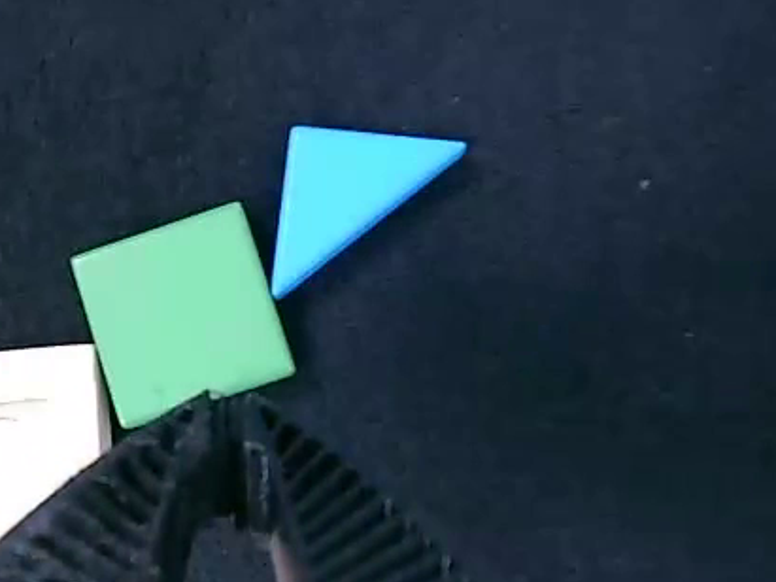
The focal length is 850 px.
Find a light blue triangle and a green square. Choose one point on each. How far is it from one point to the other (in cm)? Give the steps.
Light blue triangle: at (344, 189), depth ≈ 16.8 cm
Green square: at (180, 312), depth ≈ 16.7 cm
Offset in the image plane ≈ 4.0 cm
Depth offset = 16.8 − 16.7 = 0.1 cm
Straight-line distance = √(offset in the image plane² + depth offset²) = √(4.0² + 0.1²) = 4.0 cm
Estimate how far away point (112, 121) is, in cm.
18.1
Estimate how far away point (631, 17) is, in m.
0.177
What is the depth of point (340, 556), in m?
0.098
